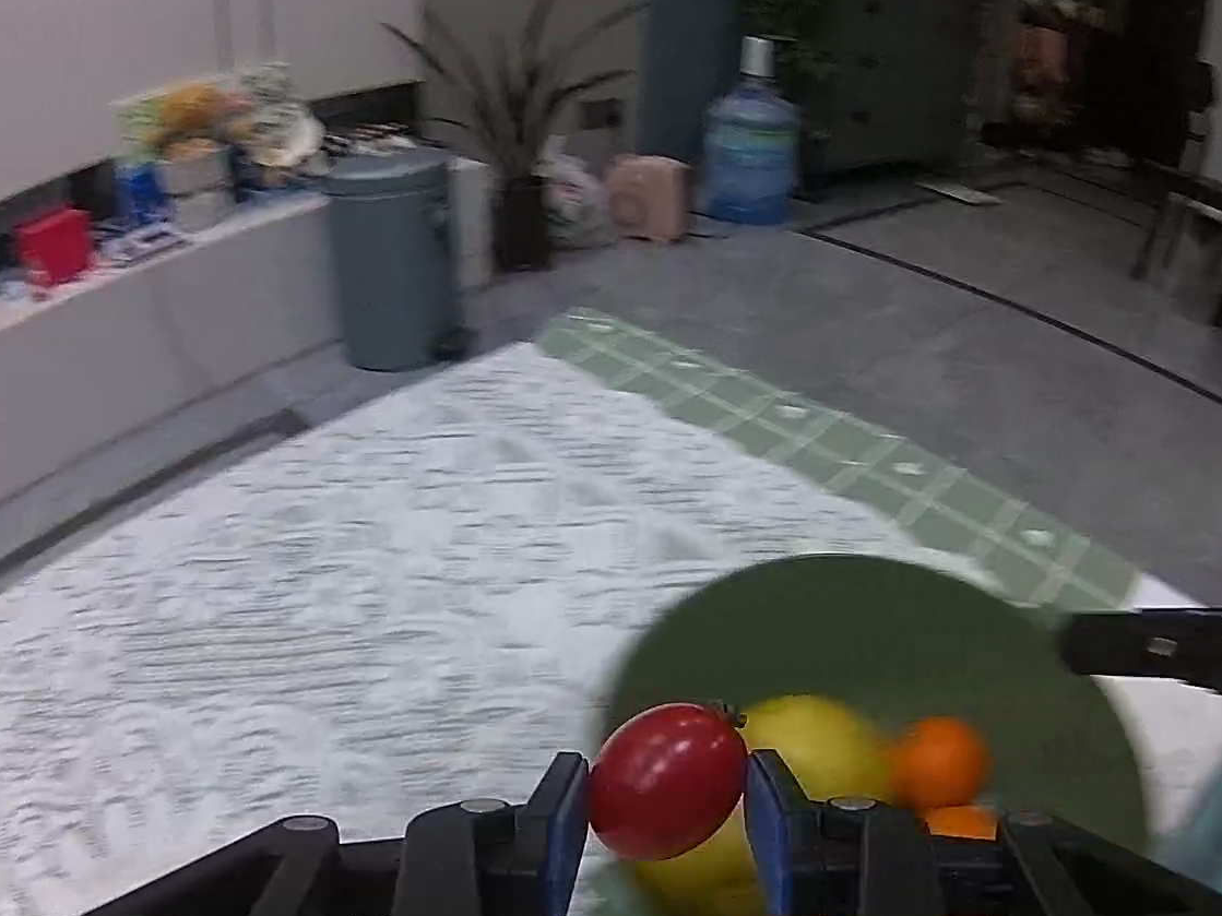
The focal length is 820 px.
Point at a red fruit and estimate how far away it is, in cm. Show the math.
Location: (667, 776)
Edge pixels: (667, 704), (667, 858)
Span in the image = 858 - 704 = 154 px
True span ~ 2.9 cm
Depth = focal length * true span / span in the image = 820 * 2.9 / 154 = 15.4 cm
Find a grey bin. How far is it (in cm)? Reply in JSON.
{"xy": [394, 249], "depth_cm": 132.6}
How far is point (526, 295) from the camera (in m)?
1.777
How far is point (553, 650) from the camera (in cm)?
38.8
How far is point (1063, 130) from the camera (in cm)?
396.7
